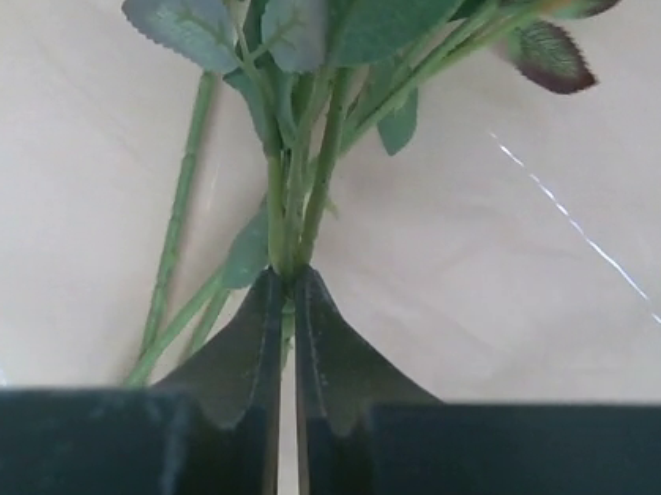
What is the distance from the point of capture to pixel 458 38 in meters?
0.177

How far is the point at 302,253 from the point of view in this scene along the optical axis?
5.75 inches

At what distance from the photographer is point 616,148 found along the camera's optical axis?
0.204m

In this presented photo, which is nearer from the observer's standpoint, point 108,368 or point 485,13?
point 485,13

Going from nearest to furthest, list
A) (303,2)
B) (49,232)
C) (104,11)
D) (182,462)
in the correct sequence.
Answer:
1. (182,462)
2. (303,2)
3. (104,11)
4. (49,232)

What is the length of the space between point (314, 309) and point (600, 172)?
0.136 meters

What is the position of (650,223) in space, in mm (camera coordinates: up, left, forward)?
(8, -106, 210)

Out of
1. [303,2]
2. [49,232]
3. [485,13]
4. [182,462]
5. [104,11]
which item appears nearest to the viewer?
[182,462]

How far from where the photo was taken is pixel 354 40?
0.129m

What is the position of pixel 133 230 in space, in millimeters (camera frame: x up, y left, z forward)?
(6, 72, 220)

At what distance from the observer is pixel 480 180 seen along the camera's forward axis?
8.24 inches

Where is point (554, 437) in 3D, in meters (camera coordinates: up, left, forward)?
(-0.010, -0.012, 0.033)

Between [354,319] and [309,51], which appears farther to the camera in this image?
[354,319]

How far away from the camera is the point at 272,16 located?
0.123 metres

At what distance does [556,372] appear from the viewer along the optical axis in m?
0.228

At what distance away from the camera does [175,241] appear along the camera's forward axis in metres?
0.219

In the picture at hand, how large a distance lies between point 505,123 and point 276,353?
0.139m

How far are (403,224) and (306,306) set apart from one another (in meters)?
0.107

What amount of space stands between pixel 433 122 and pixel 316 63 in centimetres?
8.8

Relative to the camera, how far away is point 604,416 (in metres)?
0.034

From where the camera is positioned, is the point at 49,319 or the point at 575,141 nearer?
the point at 575,141

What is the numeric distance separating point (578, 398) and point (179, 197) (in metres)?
0.161

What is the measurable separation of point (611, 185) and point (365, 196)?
8.1cm
